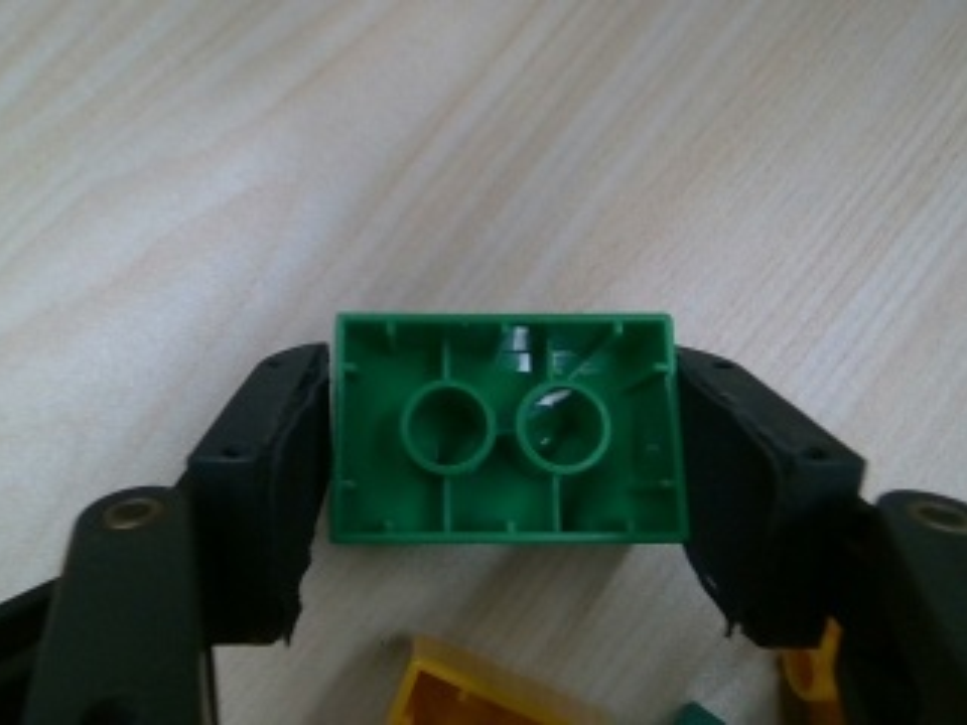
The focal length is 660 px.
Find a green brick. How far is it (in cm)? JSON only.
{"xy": [506, 433], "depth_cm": 8.8}
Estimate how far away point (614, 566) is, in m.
0.110
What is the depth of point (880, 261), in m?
0.122
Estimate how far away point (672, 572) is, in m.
0.109
